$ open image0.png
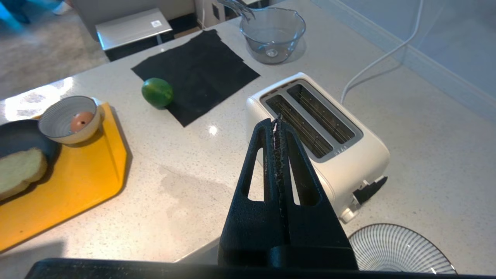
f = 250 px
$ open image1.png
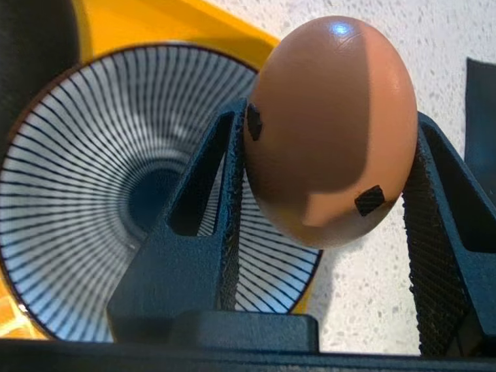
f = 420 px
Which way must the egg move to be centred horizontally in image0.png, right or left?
right
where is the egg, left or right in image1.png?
right
